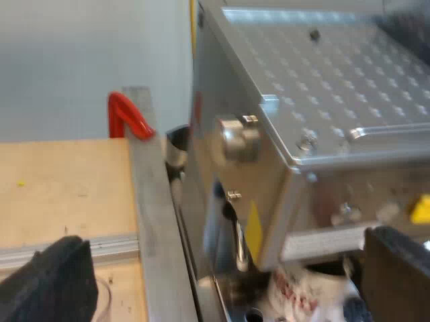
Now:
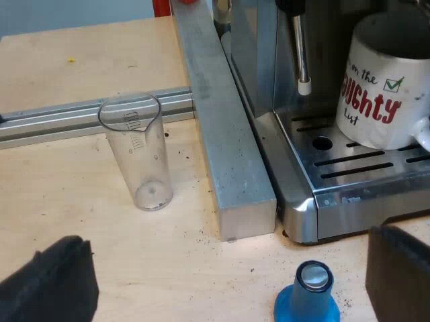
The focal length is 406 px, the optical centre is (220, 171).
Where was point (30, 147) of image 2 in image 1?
out of view
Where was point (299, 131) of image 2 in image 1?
[235, 303]
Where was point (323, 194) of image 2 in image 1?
out of view
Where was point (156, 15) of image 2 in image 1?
[110, 136]
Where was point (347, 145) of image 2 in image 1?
[277, 319]
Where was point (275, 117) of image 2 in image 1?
[215, 283]
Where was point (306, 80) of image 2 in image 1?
[243, 262]
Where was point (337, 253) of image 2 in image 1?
out of view
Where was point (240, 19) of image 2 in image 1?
[189, 192]
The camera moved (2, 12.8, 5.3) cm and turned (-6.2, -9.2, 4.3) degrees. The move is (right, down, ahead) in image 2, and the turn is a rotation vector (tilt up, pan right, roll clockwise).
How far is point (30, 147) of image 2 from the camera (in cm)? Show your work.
Same point in image 1: out of view, so can't triangulate
Estimated depth ≈ 47.2 cm
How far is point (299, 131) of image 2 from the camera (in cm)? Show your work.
Same point in image 1: (235, 303)
Lens distortion: small
Corrected for the turn = (235, 303) rotated by (6.2, 9.2, -4.3) degrees = (308, 254)
Shift in y = 254 - 131 = 123 px
Pixels from centre = 254 - 171 = 83 px
Depth = (focal length × move down - pixels from centre × move ahead) / shift = (406 × 12.8 - 83 × 5.3) / 123 = (5196.8 - 439.9) / 123 = 4756.9 / 123 = 38.7 cm
